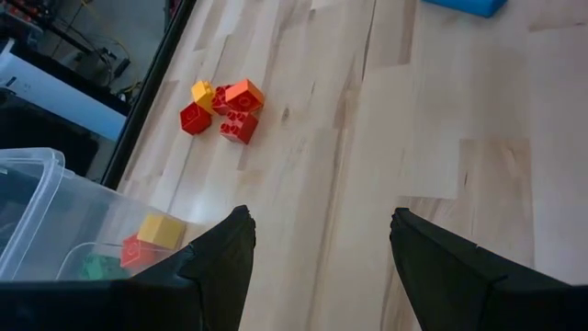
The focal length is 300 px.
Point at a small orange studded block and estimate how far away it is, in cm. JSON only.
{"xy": [245, 99], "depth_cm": 34.2}
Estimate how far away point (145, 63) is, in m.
2.55
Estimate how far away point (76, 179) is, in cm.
23.4
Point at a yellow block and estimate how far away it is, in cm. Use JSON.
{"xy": [162, 229], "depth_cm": 31.9}
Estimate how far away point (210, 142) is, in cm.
37.7
